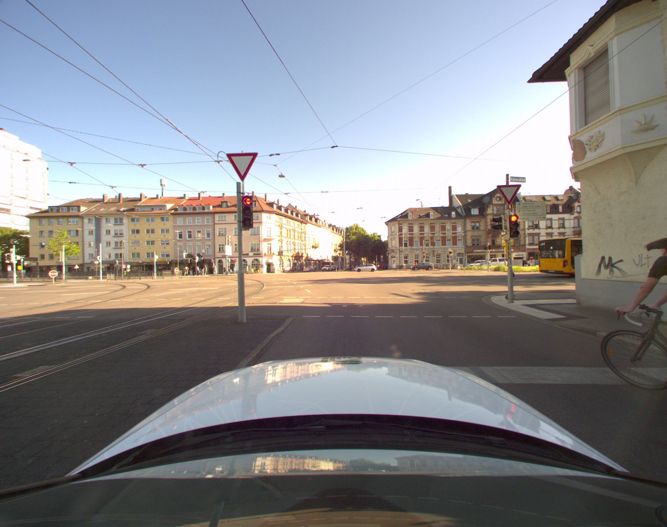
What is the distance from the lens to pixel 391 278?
73.6ft

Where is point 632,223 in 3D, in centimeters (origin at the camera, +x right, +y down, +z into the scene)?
(736, -95, 623)

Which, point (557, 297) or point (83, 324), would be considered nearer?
point (83, 324)

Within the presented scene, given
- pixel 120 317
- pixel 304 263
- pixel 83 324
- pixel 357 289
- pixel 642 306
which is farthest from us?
pixel 304 263

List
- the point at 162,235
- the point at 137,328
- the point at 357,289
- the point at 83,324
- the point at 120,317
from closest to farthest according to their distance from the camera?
the point at 137,328
the point at 83,324
the point at 120,317
the point at 357,289
the point at 162,235

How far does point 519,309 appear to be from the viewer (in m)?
7.80

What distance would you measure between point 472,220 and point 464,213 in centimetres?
243

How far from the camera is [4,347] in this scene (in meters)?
4.56

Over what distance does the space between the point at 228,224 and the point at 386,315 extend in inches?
2309

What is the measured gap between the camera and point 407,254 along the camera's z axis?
57.7 meters

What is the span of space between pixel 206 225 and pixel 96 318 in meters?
57.2

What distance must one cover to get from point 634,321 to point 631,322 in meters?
0.04

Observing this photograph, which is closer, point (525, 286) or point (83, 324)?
point (83, 324)

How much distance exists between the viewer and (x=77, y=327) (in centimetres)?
589

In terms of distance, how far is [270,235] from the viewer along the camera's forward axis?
5932 cm

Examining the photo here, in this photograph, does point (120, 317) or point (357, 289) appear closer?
point (120, 317)

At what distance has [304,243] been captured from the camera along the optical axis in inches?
2954

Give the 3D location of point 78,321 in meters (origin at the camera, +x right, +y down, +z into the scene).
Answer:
(-7.13, 1.60, 6.85)

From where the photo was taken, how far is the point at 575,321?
6.00m

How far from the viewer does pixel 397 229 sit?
57566 millimetres

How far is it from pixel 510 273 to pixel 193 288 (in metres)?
29.0

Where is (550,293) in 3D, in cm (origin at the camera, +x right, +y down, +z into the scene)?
(881, 131, 1038)

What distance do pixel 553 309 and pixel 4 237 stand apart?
4317 inches
